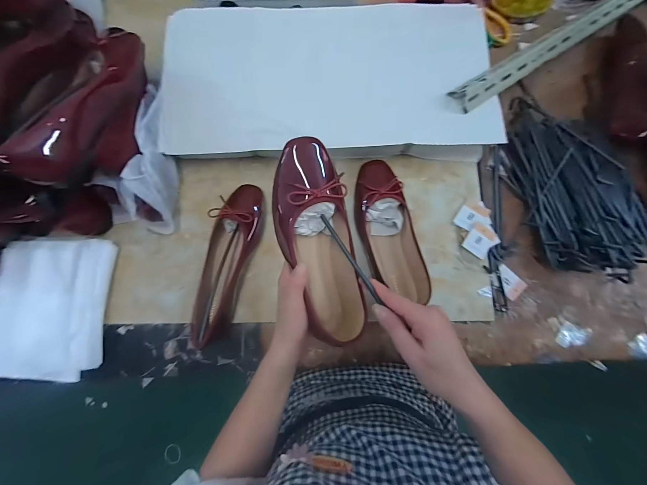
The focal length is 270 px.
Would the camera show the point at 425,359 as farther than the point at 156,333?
No

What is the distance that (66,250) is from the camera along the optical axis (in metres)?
0.442

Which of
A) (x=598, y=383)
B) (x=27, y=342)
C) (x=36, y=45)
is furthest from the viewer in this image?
(x=598, y=383)

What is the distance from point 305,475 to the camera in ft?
0.764

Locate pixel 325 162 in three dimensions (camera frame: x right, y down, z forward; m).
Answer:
(0.003, -0.096, 0.331)

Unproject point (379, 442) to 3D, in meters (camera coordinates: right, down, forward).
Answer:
(0.060, 0.213, 0.293)

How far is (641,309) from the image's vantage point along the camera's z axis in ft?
1.531

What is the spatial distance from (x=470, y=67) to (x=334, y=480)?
587mm

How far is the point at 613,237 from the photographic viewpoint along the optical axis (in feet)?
1.391

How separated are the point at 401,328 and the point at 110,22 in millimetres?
815

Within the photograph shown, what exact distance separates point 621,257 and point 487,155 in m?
0.253

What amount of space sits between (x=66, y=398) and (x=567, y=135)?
8.598ft

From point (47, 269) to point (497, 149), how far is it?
790 millimetres

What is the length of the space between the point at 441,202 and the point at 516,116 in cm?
23.4

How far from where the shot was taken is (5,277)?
0.442m

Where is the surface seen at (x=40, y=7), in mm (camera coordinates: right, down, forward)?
(-336, -280, 326)

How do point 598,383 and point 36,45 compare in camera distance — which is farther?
point 598,383

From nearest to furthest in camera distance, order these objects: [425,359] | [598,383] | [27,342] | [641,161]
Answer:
[425,359] < [27,342] < [641,161] < [598,383]

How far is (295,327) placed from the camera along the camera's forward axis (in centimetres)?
31.7

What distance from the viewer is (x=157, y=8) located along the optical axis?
602 millimetres

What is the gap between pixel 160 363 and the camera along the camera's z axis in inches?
17.99

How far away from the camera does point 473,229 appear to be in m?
0.466

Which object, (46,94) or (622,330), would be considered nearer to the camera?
(46,94)
